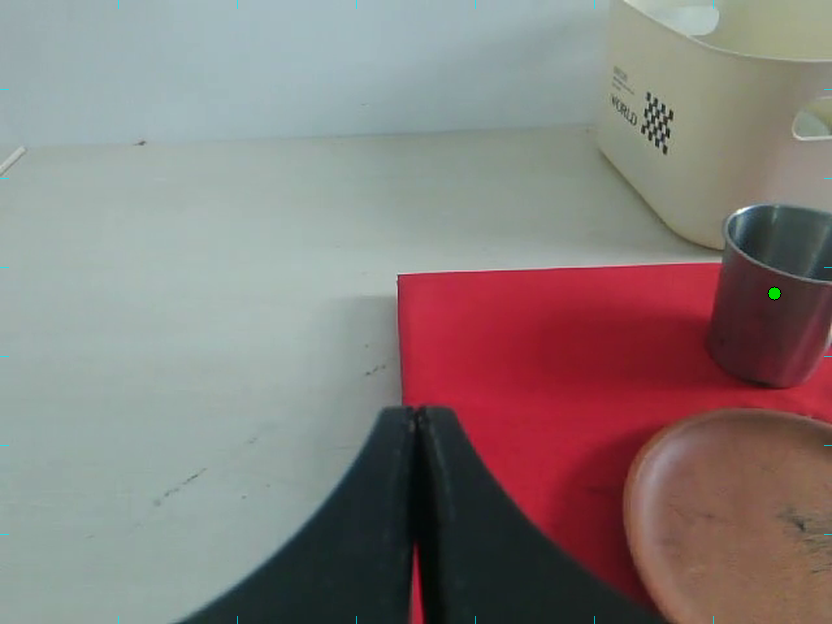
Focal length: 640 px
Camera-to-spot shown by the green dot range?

314 mm from the camera.

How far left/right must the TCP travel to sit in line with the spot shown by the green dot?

174 mm to the right, approximately.

